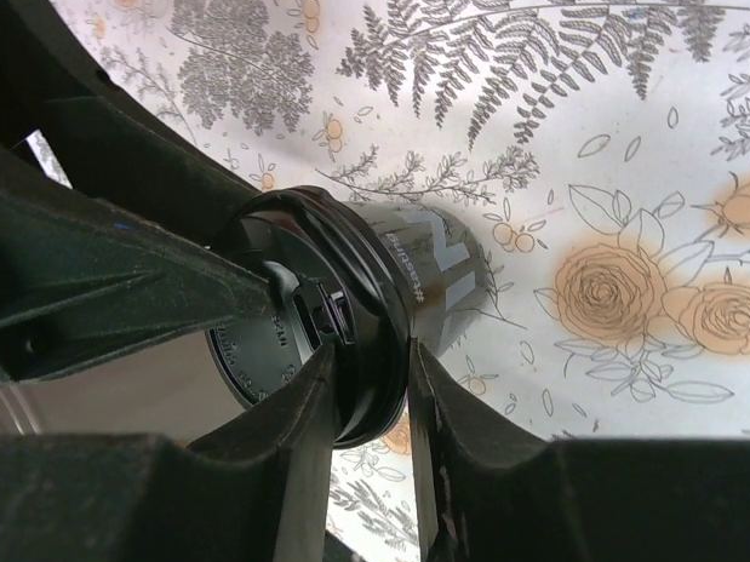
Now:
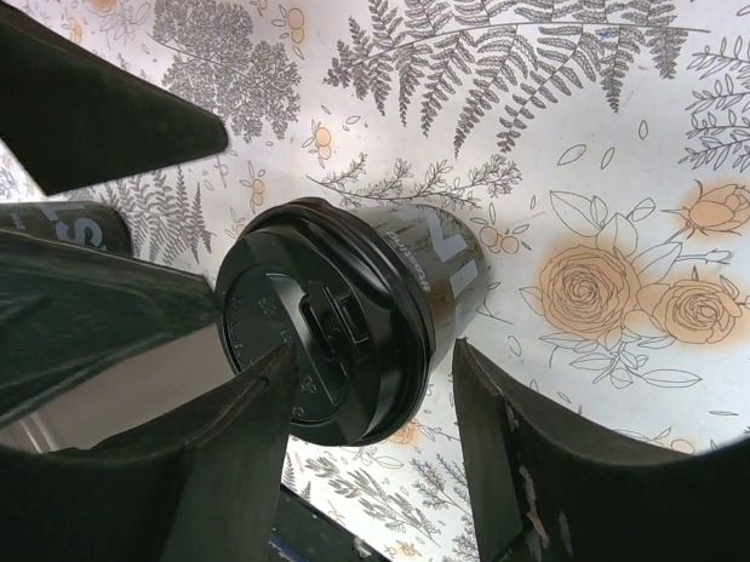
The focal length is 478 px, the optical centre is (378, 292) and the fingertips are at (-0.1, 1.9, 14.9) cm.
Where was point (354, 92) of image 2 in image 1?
[367, 82]
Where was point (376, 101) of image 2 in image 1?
[389, 91]
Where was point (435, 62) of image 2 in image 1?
[451, 49]
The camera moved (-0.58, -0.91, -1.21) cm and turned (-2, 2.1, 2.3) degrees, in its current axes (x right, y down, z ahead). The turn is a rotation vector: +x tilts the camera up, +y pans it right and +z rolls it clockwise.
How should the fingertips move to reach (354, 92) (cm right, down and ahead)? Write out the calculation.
Same point in image 1: (367, 82)
Lens distortion: small
Corrected for the turn = (367, 82) rotated by (2, -2.1, -2.3) degrees = (340, 62)
Shift in y = 62 - 92 = -30 px
Pixels from centre = 62 - 292 = -230 px
Depth = (focal length × move down - pixels from centre × move ahead) / shift = (478 × (-0.91) - (-230) × (-1.21)) / (-30) = (-434.98 - 278.3) / (-30) = -713.28 / (-30) = 23.8 cm
Right of the camera = (x - centre x) × depth / focal length = (354 - 378) × 23.8 / 478 = -1.2 cm
Down from the camera = (y - centre y) × depth / focal length = (92 - 292) × 23.8 / 478 = -10.0 cm
Offset = (right, down, depth) - fingertips = (-1.2, -10.0, 23.8) - (-0.1, 1.9, 14.9) = (-1.1, -11.9, 8.9) cm
Would closing now pinch that exact spot? no
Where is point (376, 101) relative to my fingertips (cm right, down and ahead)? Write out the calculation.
Same point in image 1: (389, 91)
Lens distortion: small
Corrected for the turn = (389, 91) rotated by (2, -2.1, -2.3) degrees = (363, 71)
Shift in y = 71 - 101 = -30 px
Pixels from centre = 71 - 292 = -221 px
Depth = (focal length × move down - pixels from centre × move ahead) / shift = (478 × (-0.91) - (-221) × (-1.21)) / (-30) = (-434.98 - 267.41) / (-30) = -702.39 / (-30) = 23.4 cm
Right of the camera = (x - centre x) × depth / focal length = (376 - 378) × 23.4 / 478 = -0.1 cm
Down from the camera = (y - centre y) × depth / focal length = (101 - 292) × 23.4 / 478 = -9.4 cm
Offset = (right, down, depth) - fingertips = (-0.1, -9.4, 23.4) - (-0.1, 1.9, 14.9) = (0.0, -11.3, 8.5) cm
Would closing now pinch that exact spot? no
